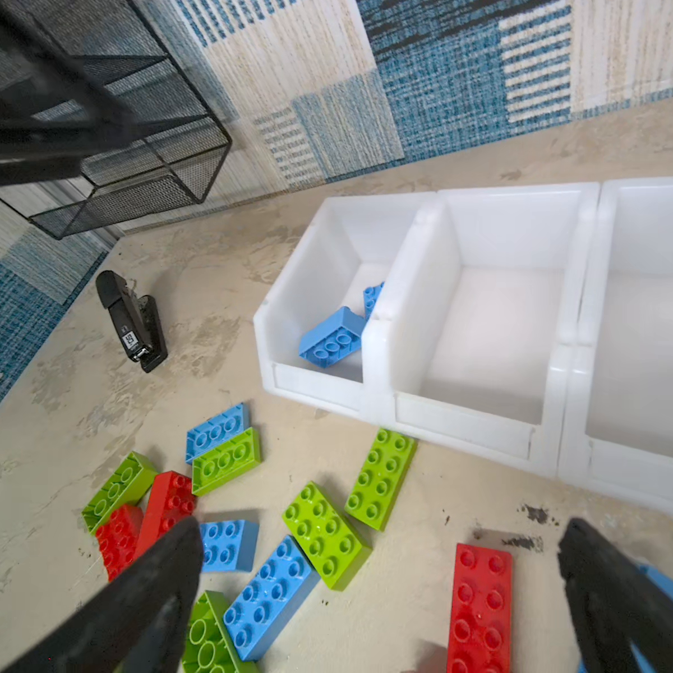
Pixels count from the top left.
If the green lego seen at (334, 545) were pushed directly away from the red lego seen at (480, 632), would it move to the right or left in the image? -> left
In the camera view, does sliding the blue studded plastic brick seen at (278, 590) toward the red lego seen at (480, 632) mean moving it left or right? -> right
